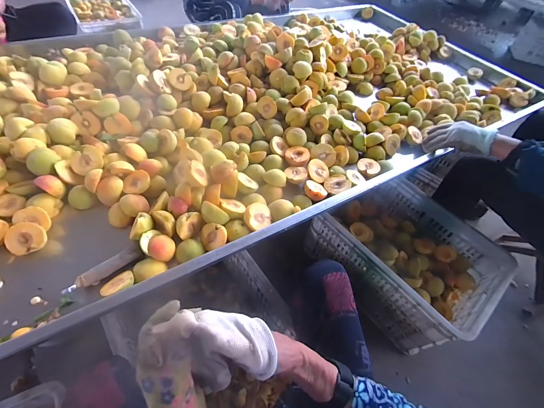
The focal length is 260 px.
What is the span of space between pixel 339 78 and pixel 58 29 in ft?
4.74

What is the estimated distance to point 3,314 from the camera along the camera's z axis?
0.46 m

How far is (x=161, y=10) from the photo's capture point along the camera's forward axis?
2.25 m

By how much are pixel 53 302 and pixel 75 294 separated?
3.5 cm

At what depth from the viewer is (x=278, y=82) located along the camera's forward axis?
0.87m

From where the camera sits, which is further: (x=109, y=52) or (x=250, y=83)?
(x=109, y=52)

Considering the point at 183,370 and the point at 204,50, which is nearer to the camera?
the point at 183,370

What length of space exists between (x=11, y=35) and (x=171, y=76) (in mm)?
1107

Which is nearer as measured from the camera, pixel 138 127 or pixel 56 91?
pixel 138 127

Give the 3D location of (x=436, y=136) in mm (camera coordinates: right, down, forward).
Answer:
(477, -196, 762)

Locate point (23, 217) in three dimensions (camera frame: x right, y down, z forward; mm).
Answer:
(-512, 28, 540)

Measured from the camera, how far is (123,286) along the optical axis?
47.7 centimetres

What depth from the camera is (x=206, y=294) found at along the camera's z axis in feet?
2.98

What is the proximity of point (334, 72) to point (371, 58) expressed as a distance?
19.6 cm

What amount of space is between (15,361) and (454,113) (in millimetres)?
1552

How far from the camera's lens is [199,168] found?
0.59 meters

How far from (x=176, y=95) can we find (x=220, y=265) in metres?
0.57

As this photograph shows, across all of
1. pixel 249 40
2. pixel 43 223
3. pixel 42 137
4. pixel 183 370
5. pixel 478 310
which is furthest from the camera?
pixel 249 40

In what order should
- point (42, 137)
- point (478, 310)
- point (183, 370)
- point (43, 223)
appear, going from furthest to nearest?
1. point (478, 310)
2. point (42, 137)
3. point (43, 223)
4. point (183, 370)

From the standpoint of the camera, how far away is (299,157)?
0.72m

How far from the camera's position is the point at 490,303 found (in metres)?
0.70

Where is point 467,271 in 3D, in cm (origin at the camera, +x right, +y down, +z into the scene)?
(66.6, 23.0, 89.8)

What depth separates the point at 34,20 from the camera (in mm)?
1273
